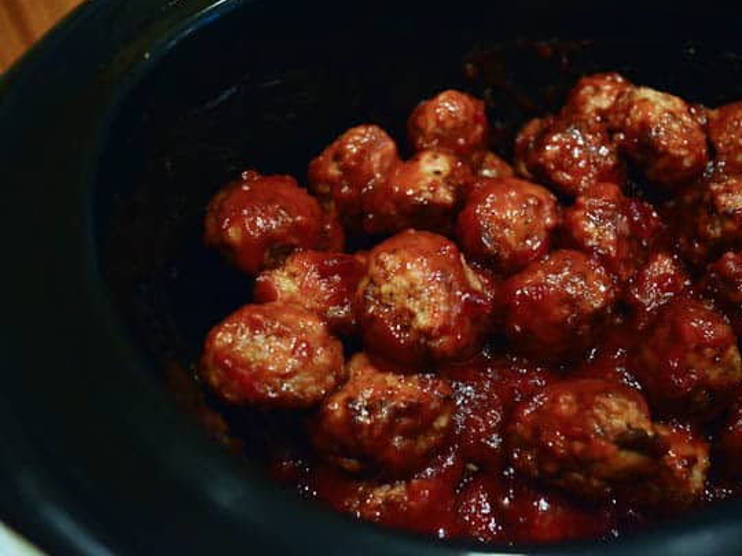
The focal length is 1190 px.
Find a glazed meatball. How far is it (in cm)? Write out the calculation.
Location: (584, 437)
Opposite edges: (507, 435), (657, 439)
Size in the image = sqrt((657 - 507)^2 + (439 - 435)^2) = 150 px
Real size: about 4.0 cm
Depth = focal length * real size / size in the image = 1190 * 4.0 / 150 = 31.7 cm
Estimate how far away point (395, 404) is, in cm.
32.7
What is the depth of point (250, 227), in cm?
36.6
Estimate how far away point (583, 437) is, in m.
0.315
